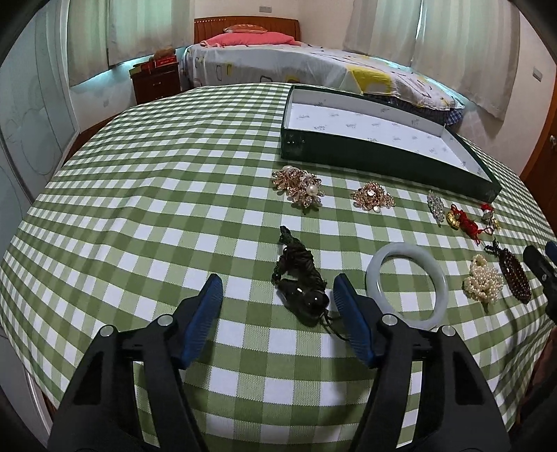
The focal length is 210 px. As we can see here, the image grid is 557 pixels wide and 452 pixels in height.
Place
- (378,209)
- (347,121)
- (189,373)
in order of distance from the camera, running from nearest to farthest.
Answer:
(189,373) → (378,209) → (347,121)

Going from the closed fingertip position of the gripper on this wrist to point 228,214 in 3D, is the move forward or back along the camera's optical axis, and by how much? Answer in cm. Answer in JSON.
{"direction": "forward", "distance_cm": 3.2}

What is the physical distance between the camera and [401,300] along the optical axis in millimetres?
121

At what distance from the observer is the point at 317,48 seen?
5.796ft

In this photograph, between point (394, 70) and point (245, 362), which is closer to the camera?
point (245, 362)

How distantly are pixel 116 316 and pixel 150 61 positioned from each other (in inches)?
86.05

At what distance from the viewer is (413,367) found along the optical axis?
0.089 m

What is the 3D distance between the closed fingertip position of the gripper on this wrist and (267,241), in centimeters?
3.0

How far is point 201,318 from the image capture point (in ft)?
0.256

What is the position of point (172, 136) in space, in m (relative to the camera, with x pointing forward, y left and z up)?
(0.250, 0.145, 0.120)

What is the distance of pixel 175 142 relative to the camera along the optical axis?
0.240m

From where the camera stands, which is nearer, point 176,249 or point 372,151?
point 176,249

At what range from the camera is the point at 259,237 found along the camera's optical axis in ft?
0.491

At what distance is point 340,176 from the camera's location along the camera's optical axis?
8.00 inches

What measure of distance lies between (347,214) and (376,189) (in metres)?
0.045

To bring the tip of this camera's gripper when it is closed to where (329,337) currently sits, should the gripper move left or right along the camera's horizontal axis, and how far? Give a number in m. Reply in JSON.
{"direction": "right", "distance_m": 0.028}

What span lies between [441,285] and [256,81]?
3.273ft

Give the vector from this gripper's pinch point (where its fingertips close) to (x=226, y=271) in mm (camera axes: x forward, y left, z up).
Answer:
(0, 33, 5)

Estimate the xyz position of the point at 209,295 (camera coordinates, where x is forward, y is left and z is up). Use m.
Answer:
(0.093, 0.032, -0.033)

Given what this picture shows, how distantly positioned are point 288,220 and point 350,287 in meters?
0.076

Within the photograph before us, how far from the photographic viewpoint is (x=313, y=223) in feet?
0.529

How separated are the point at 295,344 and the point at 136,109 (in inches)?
20.47

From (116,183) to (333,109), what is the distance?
35.4 centimetres

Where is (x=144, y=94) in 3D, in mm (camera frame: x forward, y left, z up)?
(1399, 1221, 1188)

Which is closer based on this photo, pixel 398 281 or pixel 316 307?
pixel 316 307

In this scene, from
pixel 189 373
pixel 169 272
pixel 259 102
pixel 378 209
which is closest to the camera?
pixel 189 373

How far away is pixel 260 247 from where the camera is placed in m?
0.145
